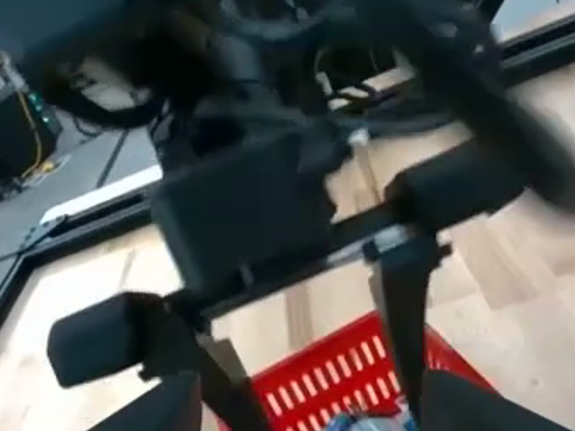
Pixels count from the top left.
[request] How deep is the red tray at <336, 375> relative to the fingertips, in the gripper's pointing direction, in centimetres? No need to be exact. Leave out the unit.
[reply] 16
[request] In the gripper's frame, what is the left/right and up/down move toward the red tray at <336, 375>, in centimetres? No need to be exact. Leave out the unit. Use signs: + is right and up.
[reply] 3, -9
